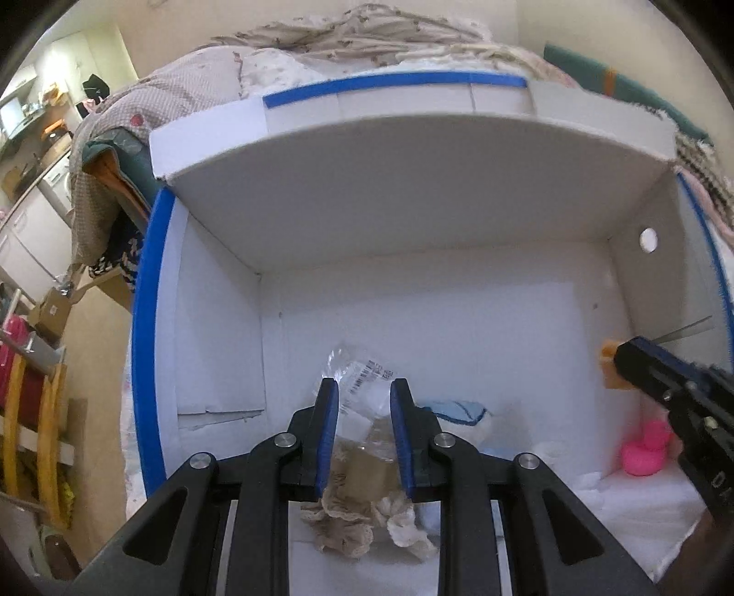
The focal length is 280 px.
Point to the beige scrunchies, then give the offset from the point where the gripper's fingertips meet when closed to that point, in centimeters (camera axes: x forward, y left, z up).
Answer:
(353, 527), offset (0.9, 0.6, -9.9)

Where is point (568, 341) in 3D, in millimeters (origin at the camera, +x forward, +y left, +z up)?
(178, -159, -23)

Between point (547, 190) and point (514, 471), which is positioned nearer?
point (514, 471)

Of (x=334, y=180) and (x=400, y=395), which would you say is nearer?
(x=400, y=395)

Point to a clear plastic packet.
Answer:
(362, 381)

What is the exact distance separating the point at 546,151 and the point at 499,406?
16.3cm

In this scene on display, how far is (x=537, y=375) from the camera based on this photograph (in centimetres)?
17.5

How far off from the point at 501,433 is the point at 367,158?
187 millimetres

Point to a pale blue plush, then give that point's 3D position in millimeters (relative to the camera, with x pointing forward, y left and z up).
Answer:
[454,411], at (137, -48, -52)

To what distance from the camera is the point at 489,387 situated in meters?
0.177

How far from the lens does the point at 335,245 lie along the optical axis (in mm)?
190

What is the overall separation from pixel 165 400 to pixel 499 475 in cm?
12.6

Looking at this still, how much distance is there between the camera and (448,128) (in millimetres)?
100

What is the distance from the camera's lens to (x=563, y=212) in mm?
159

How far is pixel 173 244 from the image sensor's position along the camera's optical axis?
111mm

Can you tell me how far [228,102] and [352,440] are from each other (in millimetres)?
659

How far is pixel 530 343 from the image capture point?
182mm

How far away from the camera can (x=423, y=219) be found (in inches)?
6.67

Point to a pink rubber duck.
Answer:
(645, 452)

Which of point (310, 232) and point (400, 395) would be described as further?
point (310, 232)

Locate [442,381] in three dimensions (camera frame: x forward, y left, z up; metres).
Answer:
(0.182, -0.053, -0.047)
